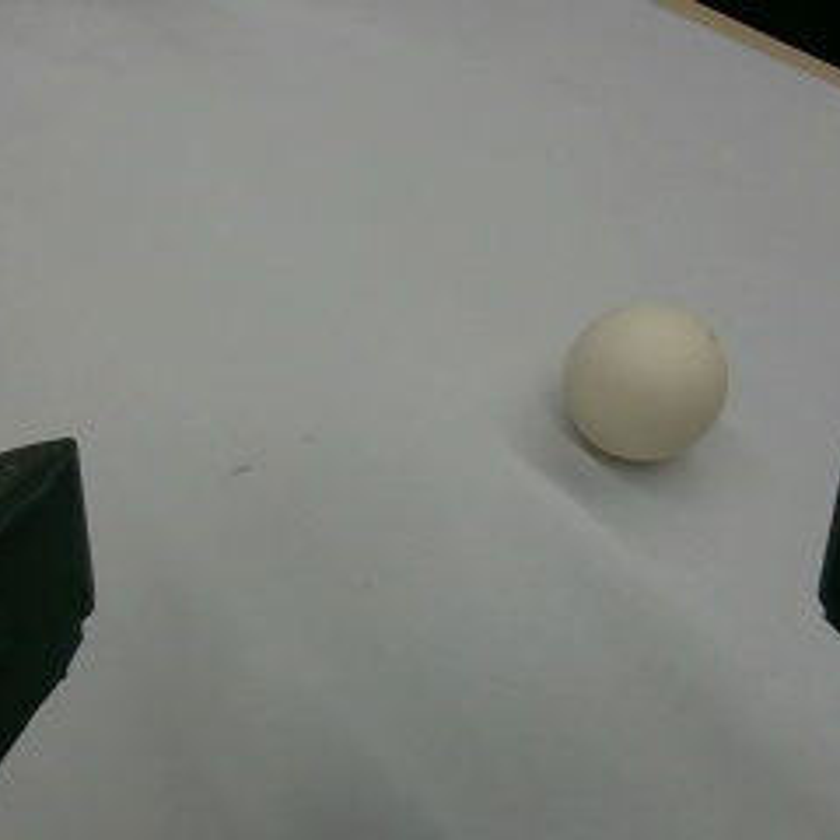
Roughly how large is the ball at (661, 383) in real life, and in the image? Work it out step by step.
Actual size ≈ 3.8 cm
Opposite edges: (565, 383), (726, 383)
Apparent size = 726 - 565 = 161 px
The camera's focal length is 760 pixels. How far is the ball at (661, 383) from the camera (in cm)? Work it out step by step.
Distance = focal length * actual size / apparent size = 760 * 3.8 / 161 = 17.9 cm
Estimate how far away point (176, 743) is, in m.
0.14
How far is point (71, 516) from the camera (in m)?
0.09
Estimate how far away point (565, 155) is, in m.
0.30
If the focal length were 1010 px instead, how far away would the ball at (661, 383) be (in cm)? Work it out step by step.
Distance = focal length * actual size / apparent size = 1010 * 3.8 / 161 = 23.8 cm
